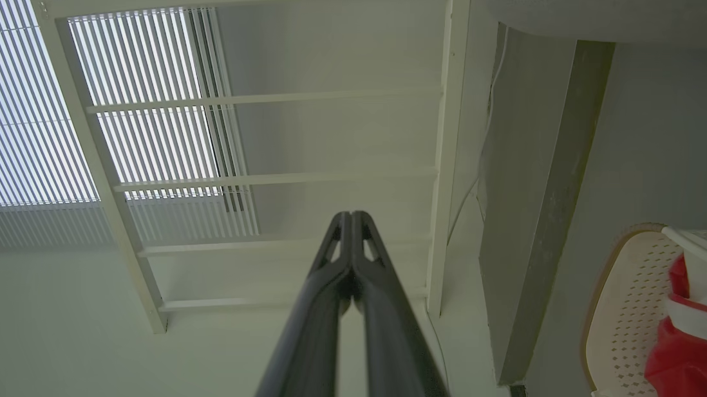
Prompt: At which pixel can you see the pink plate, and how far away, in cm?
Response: I can't answer that: there isn't a pink plate in the photo.

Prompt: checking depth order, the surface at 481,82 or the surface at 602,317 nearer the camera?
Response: The surface at 602,317 is the nearer one.

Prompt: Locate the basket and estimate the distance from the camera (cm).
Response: 625,313, 44.1 centimetres

